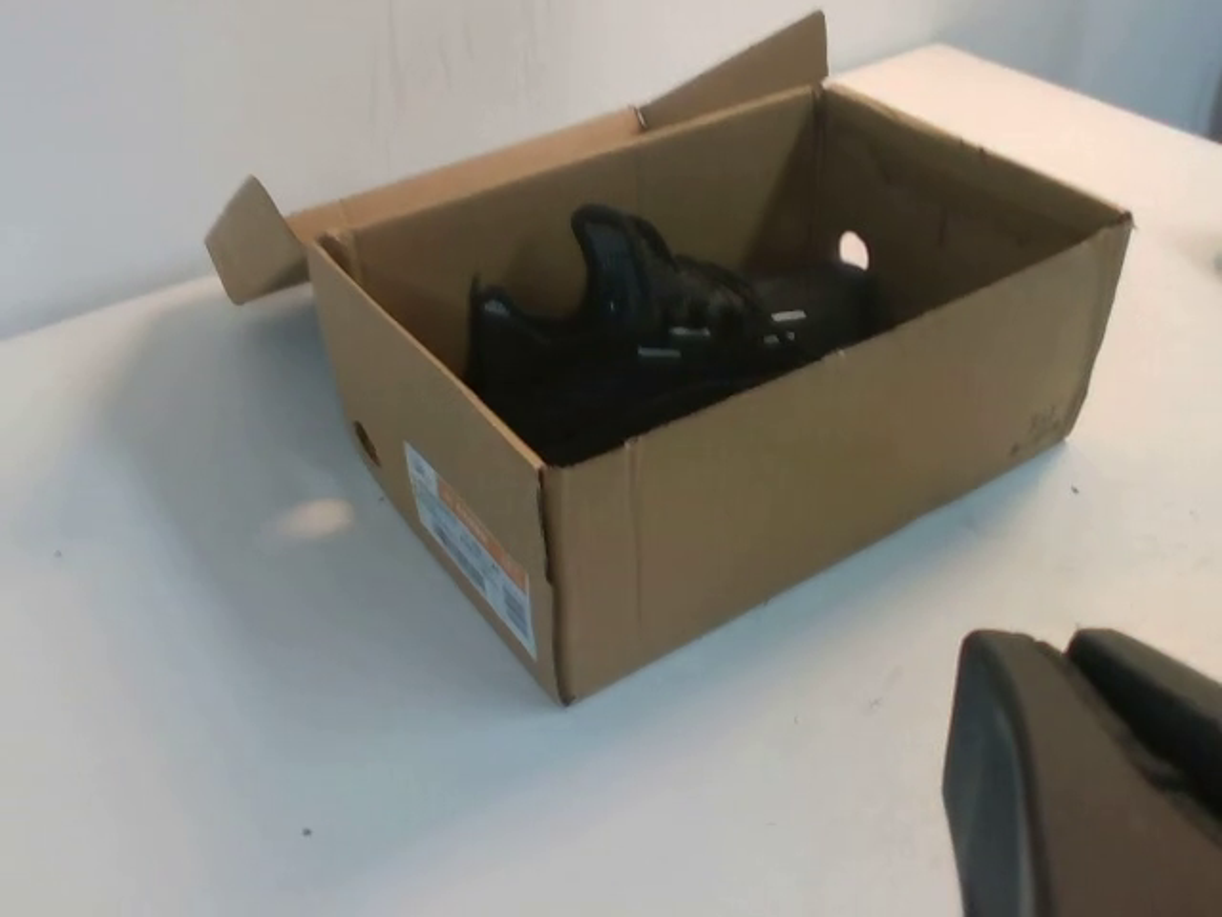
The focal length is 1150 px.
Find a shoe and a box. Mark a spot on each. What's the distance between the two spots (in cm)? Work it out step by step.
Shoe: pixel (650, 344), depth ≈ 53.1 cm
Box: pixel (802, 478), depth ≈ 45.2 cm
Offset across the image ≈ 8.4 cm
Depth offset = 53.1 - 45.2 = 7.9 cm
Distance = √(offset across the image² + depth offset²) = √(8.4² + 7.9²) = 11.5 cm
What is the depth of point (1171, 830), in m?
0.080
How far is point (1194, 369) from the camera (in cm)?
62.4
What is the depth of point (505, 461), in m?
0.410
